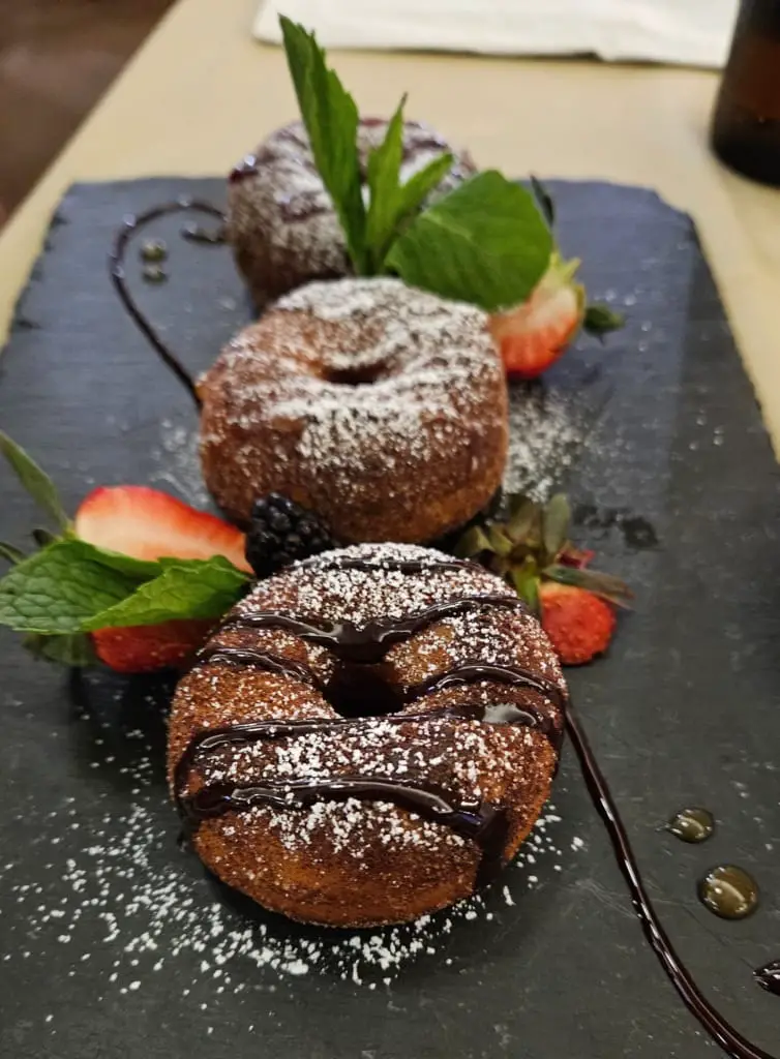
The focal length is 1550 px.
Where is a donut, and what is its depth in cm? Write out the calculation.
Location: (367, 735)
Opposite edges: (200, 855), (533, 617)
Size in the image = √((533 - 200)² + (855 - 617)²) = 409 px
True size ≈ 8.2 cm
Distance from the camera = focal length × true size / size in the image = 1550 × 8.2 / 409 = 31.1 cm
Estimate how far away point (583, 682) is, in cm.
35.4
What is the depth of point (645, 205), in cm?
50.9
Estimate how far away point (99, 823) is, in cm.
33.1
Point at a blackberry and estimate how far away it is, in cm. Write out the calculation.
Location: (283, 535)
Opposite edges: (246, 544), (326, 525)
Size in the image = √((326 - 246)² + (544 - 525)²) = 82 px
True size ≈ 1.9 cm
Distance from the camera = focal length × true size / size in the image = 1550 × 1.9 / 82 = 35.9 cm
